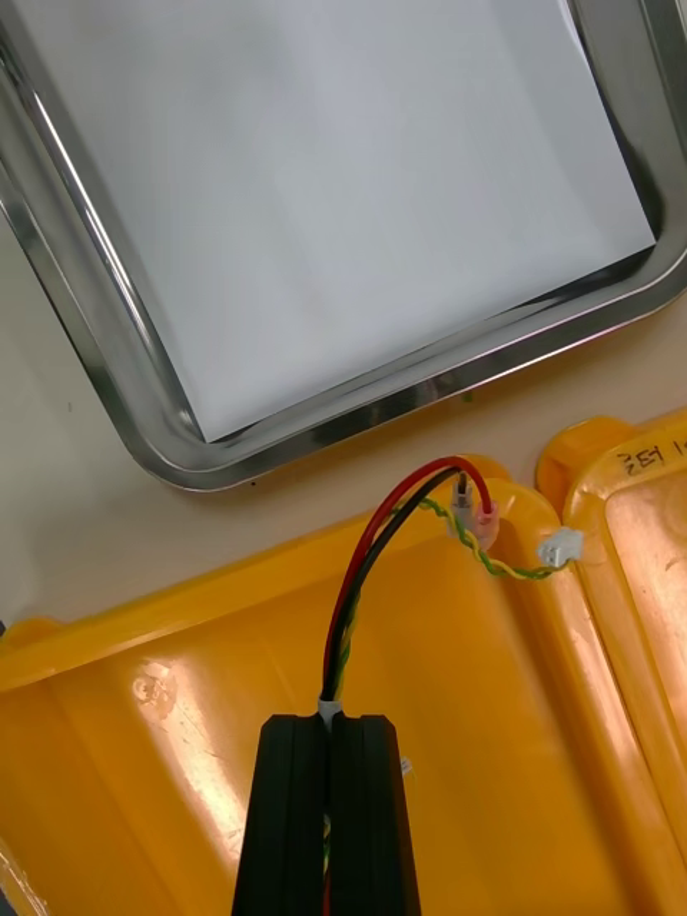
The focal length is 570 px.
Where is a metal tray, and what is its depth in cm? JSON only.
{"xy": [49, 189], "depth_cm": 24.2}
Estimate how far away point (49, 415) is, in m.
0.285
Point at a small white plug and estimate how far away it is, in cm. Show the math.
Pixel: (566, 546)
Edges: (542, 562), (582, 535)
Span in the image = sqrt((582 - 542)**2 + (562 - 535)**2) = 48 px
Real span ~ 1.7 cm
Distance from the camera = focal length * real span / span in the image = 570 * 1.7 / 48 = 20.2 cm
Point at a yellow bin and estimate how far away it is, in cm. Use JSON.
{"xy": [136, 759], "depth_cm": 32.7}
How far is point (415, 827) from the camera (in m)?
0.319
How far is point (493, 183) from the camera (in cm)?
23.3
